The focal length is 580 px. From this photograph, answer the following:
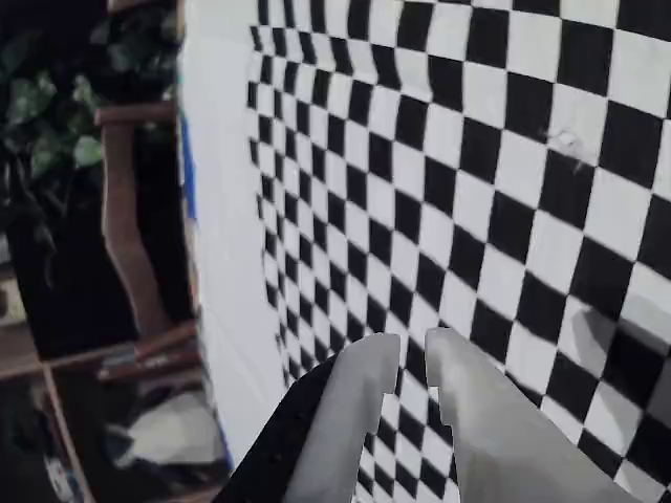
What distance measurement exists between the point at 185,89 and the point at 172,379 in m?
1.01

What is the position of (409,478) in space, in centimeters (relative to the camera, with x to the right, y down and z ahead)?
(1.7, 12.2, 28.2)

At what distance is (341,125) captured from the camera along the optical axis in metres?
0.27

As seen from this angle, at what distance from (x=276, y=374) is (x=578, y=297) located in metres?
0.33

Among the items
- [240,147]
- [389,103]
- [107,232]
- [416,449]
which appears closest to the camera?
[389,103]

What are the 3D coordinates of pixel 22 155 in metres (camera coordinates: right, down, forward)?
(-0.617, -0.160, 0.803)

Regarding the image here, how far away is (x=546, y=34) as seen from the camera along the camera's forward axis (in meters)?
0.15

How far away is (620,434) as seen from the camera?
6.18 inches

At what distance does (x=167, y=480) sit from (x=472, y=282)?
52.27 inches

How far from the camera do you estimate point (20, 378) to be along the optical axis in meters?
1.12

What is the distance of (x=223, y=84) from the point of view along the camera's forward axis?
41.7 centimetres

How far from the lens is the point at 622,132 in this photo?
0.455 feet

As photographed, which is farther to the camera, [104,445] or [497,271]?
[104,445]

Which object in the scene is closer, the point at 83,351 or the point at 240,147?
the point at 240,147

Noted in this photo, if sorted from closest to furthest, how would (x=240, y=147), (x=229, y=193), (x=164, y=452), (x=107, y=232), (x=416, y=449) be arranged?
1. (x=416, y=449)
2. (x=240, y=147)
3. (x=229, y=193)
4. (x=107, y=232)
5. (x=164, y=452)

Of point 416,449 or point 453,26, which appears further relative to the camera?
point 416,449

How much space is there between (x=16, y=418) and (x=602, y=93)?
4.723ft

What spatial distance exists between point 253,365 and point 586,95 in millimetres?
422

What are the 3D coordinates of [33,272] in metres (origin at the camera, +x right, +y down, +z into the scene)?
(-0.697, 0.052, 0.965)

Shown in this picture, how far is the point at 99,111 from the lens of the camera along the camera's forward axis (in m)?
0.73

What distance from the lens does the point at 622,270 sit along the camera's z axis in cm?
14.8

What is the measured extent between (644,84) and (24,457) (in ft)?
4.84

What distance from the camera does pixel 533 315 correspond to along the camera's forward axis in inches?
7.22
